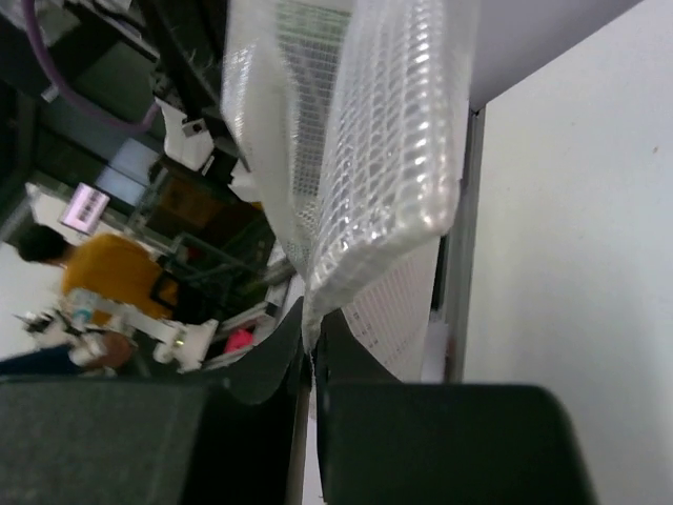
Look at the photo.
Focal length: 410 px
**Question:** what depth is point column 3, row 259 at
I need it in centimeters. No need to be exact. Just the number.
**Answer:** 285

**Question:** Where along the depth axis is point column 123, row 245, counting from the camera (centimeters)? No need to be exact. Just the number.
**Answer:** 235

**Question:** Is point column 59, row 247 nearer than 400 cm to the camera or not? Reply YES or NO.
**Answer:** YES

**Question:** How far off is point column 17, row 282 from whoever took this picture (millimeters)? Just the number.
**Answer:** 2879

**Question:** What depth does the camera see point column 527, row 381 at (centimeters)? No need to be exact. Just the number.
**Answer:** 38

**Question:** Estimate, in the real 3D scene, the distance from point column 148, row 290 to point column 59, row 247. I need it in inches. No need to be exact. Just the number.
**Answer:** 20

